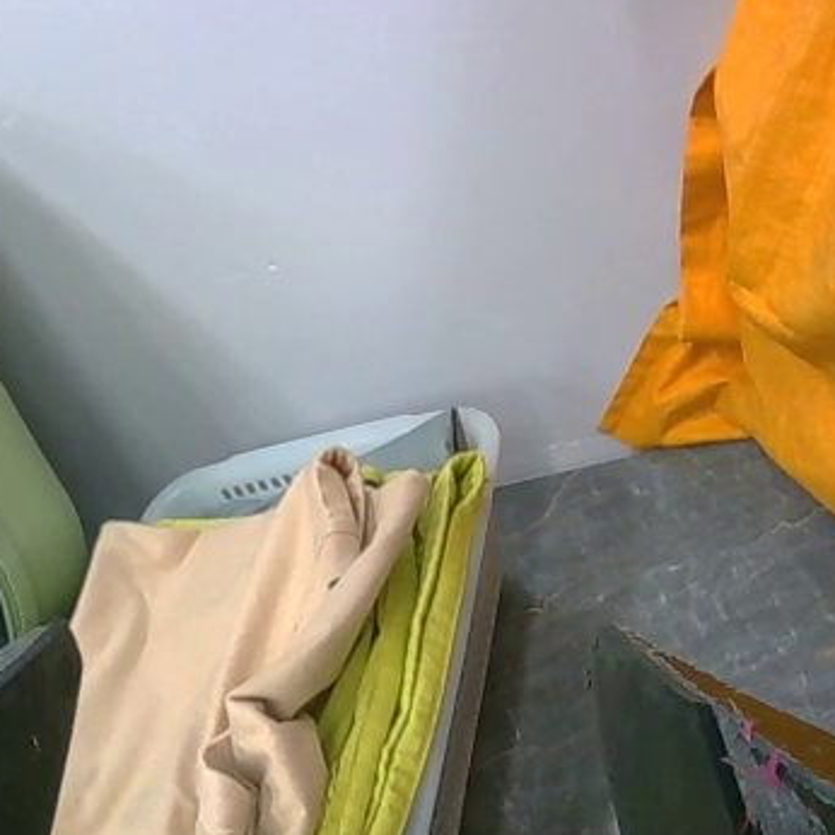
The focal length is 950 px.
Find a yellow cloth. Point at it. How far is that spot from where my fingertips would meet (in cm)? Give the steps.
Where the fingertips would meet: at (333, 650), depth ~ 14.9 cm
Yellow cloth: at (380, 720), depth ~ 40.3 cm
Forward = object depth - fingertip depth = 40.3 - 14.9 = 25.4 cm
Right of the fingertips ~ 1.7 cm
Down from the fingertips ~ 6.5 cm
Distance = sqrt(forward**2 + right**2 + down**2) = sqrt(25.4**2 + 1.7**2 + 6.5**2) = 26.3 cm
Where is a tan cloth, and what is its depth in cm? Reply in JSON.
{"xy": [218, 626], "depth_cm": 50.1}
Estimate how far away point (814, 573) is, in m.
0.483
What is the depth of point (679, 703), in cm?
11.2
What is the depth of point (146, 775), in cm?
45.1
